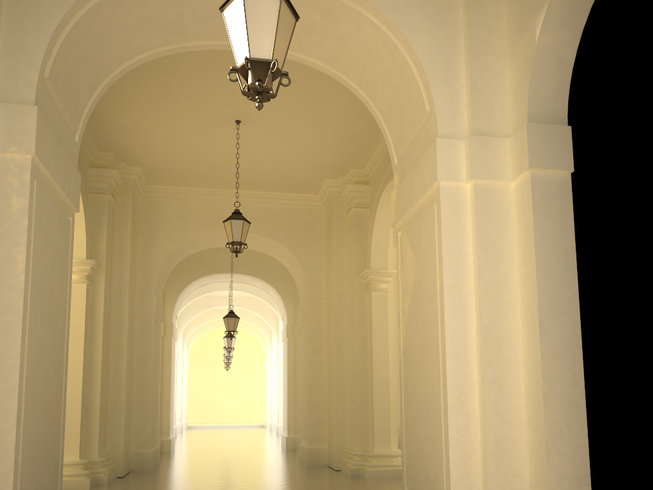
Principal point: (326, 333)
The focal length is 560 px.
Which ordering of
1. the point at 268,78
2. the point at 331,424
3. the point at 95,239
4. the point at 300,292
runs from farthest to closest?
the point at 300,292
the point at 331,424
the point at 95,239
the point at 268,78

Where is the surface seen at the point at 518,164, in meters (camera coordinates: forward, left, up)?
(5.16, -1.78, 1.57)

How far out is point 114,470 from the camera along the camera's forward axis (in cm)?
1140

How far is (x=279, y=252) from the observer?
14.4 meters

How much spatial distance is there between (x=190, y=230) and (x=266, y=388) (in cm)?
2175

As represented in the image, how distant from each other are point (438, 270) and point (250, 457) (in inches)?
442

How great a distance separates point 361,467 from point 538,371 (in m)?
7.12

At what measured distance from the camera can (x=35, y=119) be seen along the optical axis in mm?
4669

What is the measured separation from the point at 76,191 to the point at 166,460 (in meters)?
10.2

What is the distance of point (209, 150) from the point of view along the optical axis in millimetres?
11358

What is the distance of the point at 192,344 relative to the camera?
3381 centimetres

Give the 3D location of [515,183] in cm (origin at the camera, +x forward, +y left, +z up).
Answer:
(530, -179, 143)

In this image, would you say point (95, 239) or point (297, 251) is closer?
point (95, 239)

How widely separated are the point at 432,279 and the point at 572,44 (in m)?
2.42

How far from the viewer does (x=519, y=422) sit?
5054 mm

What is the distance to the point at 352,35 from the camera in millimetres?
5940

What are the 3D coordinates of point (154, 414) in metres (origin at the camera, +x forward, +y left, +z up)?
(13.23, 4.07, -1.90)

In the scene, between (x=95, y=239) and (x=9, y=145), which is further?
(x=95, y=239)

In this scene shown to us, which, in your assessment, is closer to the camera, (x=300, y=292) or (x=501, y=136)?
(x=501, y=136)

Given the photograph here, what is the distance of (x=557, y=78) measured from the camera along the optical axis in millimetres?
5117

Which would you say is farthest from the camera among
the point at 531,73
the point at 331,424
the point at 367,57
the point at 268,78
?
the point at 331,424

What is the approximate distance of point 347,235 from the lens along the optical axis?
12.8m

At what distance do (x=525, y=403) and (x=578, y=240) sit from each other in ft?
5.05
